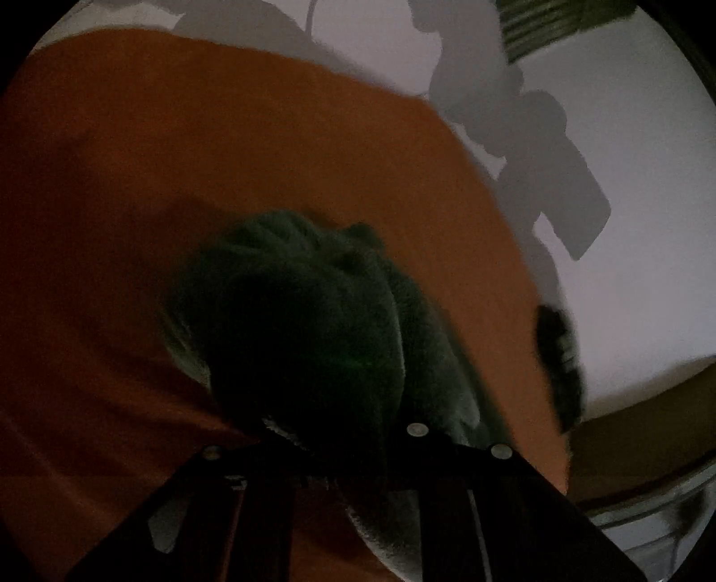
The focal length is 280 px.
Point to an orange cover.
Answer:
[224, 148]

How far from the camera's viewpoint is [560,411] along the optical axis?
612mm

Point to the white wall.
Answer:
(627,134)

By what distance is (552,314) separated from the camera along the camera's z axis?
28.37 inches
